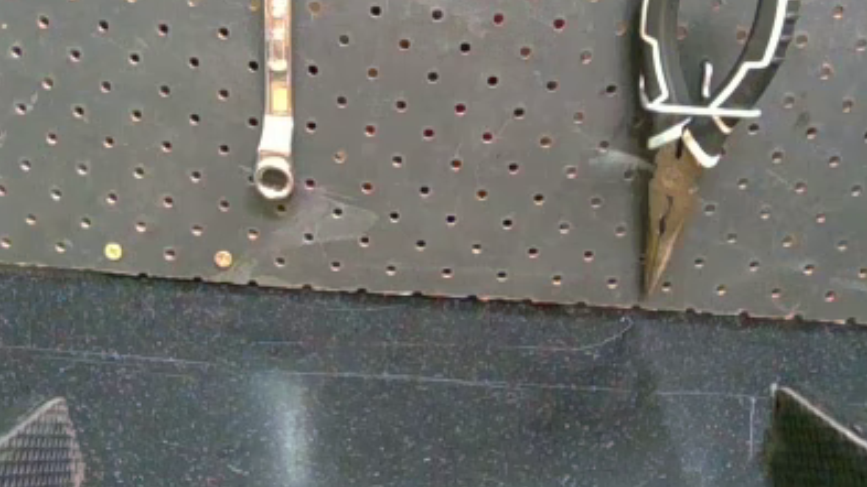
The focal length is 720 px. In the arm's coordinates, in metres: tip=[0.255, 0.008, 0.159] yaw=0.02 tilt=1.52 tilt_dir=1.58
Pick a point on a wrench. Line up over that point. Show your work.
Wrench: pixel (274, 179)
Spot straight below the gripper: below the picture
Error right in the picture: about -0.064 m
Error up in the picture: about 0.210 m
Picture right, in the arm's axes = (cos(yaw), sin(yaw)) = (cos(0.02), sin(0.02)) = (1.000, 0.020)
Picture up, in the arm's axes = (-sin(yaw), cos(yaw)) = (-0.020, 1.000)
Move = error right * picture right + error up * picture up = -0.064 * (1.000, 0.020) + 0.210 * (-0.020, 1.000) = (-0.068, 0.209) m
Target = tip + move = (0.255, 0.008) + (-0.068, 0.209) = (0.187, 0.217) m
Length of the move = sqrt((-0.068)^2 + 0.209^2) = 0.220 m
Lined up before moving (within 0.02 m)? 0.220 >= 0.02, so no
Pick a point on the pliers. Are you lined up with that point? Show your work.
Pliers: pixel (700, 113)
Spot straight below the gripper: below the picture
Error right in the picture: about 0.107 m
Error up in the picture: about 0.191 m
Picture right, in the arm's axes = (cos(yaw), sin(yaw)) = (cos(0.02), sin(0.02)) = (1.000, 0.020)
Picture up, in the arm's axes = (-sin(yaw), cos(yaw)) = (-0.020, 1.000)
Move = error right * picture right + error up * picture up = 0.107 * (1.000, 0.020) + 0.191 * (-0.020, 1.000) = (0.103, 0.193) m
Target = tip + move = (0.255, 0.008) + (0.103, 0.193) = (0.358, 0.201) m
Length of the move = sqrt(0.103^2 + 0.193^2) = 0.219 m
Lined up (within 0.02 m)? 0.219 >= 0.02, so no
